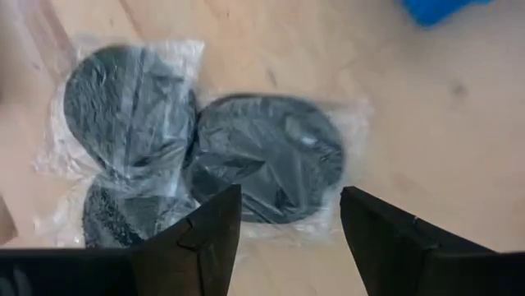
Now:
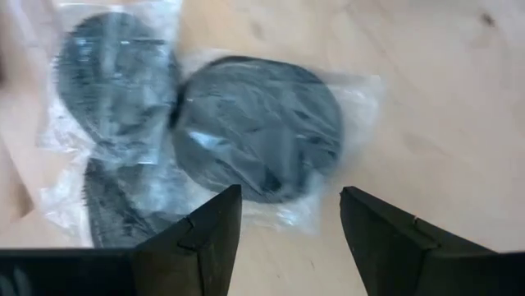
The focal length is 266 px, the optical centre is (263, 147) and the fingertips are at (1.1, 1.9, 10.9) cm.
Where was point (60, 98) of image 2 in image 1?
[67, 123]
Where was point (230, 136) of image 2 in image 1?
[242, 165]
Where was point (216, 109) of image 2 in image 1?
[230, 141]
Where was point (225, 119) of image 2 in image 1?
[238, 150]
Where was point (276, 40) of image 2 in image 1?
[287, 84]
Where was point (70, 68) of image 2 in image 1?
[80, 95]
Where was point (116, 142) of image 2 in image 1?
[129, 173]
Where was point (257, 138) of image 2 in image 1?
[268, 165]
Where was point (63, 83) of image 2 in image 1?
[74, 109]
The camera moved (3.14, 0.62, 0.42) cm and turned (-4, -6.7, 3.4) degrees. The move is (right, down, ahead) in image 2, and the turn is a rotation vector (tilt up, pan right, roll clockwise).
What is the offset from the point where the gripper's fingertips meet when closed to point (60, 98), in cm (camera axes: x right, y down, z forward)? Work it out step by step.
In image 1: (67, 123)
Lens distortion: small
Without the rotation = (67, 123) rotated by (4, 6.7, -3.4) degrees = (109, 117)
Shift in x = 109 - 60 = 49 px
Pixels from centre = 109 - 263 = -154 px
Depth = (focal length * move right - pixels from centre * move ahead) / shift = (266 * 3.14 - (-154) * 0.42) / 49 = (835.24 - (-64.68)) / 49 = 899.92 / 49 = 18.4 cm
Right of the camera ~ -14.3 cm
Down from the camera ~ -3.5 cm
Offset = (right, down, depth) - fingertips = (-14.3, -3.5, 18.4) - (1.1, 1.9, 10.9) = (-15.4, -5.4, 7.5) cm
Would closing now pinch that exact spot? no
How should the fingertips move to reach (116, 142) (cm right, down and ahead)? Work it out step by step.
In image 1: (129, 173)
Lens distortion: small
Without the rotation = (129, 173) rotated by (4, 6.7, -3.4) degrees = (168, 160)
Shift in x = 168 - 116 = 52 px
Pixels from centre = 168 - 263 = -95 px
Depth = (focal length * move right - pixels from centre * move ahead) / shift = (266 * 3.14 - (-95) * 0.42) / 52 = (835.24 - (-39.9)) / 52 = 875.14 / 52 = 16.8 cm
Right of the camera = (x - centre x) * depth / focal length = (116 - 263) * 16.8 / 266 = -9.3 cm
Down from the camera = (y - centre y) * depth / focal length = (142 - 147) * 16.8 / 266 = -0.3 cm
Offset = (right, down, depth) - fingertips = (-9.3, -0.3, 16.8) - (1.1, 1.9, 10.9) = (-10.4, -2.2, 5.9) cm
Would closing now pinch that exact spot? no
